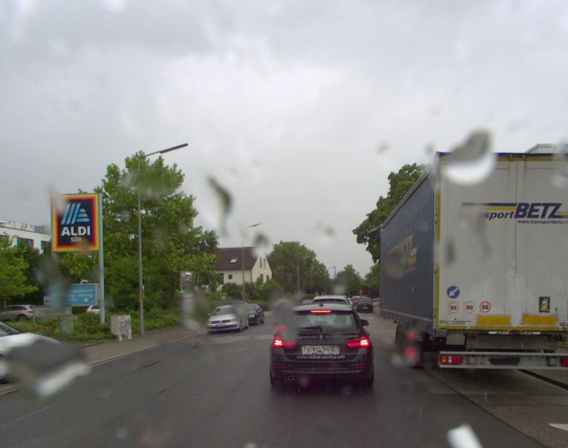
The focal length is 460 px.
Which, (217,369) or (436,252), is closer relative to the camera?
(436,252)

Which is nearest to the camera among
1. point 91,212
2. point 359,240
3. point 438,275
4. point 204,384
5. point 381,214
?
point 438,275

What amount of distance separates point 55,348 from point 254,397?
614cm

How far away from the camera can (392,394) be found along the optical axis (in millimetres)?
6697

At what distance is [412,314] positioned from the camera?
8687 millimetres

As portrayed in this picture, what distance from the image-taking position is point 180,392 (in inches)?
293

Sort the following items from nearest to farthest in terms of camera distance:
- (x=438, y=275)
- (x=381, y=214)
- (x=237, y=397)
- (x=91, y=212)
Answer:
(x=237, y=397) → (x=438, y=275) → (x=91, y=212) → (x=381, y=214)

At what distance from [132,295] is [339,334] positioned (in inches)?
818

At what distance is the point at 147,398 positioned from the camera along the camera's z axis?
23.1 feet

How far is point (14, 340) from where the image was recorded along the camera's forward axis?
10.1m

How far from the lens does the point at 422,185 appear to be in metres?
7.46

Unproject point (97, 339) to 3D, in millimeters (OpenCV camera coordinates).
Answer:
(-7207, 4478, 17575)

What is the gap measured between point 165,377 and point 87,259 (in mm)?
23810

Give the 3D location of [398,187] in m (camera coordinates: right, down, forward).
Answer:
(1.83, -0.54, 7.39)

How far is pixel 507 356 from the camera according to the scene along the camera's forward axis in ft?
23.1

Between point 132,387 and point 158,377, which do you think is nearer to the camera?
point 132,387

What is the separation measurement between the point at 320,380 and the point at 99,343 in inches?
500

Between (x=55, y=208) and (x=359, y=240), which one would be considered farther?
(x=359, y=240)

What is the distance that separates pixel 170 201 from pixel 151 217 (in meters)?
2.99

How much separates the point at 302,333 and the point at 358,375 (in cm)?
110

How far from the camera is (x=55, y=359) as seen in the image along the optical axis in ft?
33.8

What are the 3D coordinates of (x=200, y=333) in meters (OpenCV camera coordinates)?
(-4.19, 5.51, 22.76)

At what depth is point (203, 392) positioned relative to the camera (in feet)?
23.9
